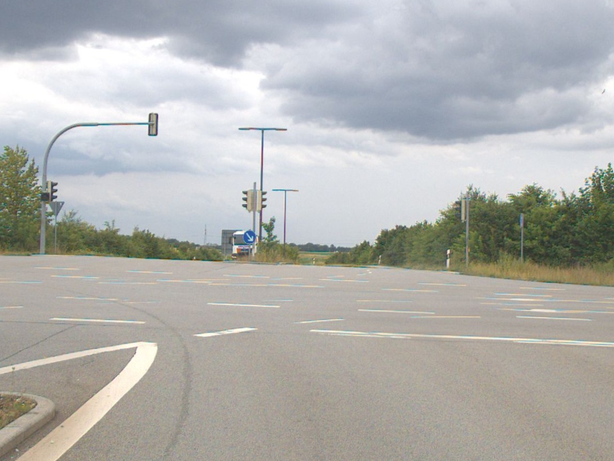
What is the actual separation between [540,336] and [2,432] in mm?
9546

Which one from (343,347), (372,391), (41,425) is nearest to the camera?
(41,425)

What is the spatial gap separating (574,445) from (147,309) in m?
10.7

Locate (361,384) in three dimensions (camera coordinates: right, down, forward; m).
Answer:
(0.55, 1.48, 9.39)

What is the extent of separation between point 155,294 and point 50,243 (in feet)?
102

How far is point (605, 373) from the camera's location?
1048cm

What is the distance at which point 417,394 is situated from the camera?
8965 mm

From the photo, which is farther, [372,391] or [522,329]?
[522,329]

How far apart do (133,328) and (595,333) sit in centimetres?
731

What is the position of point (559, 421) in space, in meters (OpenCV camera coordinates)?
(2.15, 1.54, 7.86)

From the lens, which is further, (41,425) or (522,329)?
(522,329)

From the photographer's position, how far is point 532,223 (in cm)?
4706

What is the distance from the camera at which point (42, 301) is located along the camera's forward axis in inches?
675

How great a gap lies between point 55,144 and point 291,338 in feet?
111

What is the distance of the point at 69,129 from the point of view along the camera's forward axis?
44047 mm

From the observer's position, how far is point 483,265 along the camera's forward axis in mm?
39587

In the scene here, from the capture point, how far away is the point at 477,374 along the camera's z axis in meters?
10.4

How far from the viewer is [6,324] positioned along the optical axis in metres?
13.4

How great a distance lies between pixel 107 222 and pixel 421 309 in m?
50.7

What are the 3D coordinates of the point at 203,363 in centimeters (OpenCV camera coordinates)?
(-116, 143, 1048)

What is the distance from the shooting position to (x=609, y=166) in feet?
154

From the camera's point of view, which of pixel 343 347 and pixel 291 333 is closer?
pixel 343 347

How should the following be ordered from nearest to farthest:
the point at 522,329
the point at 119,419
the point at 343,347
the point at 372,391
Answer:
the point at 119,419 < the point at 372,391 < the point at 343,347 < the point at 522,329
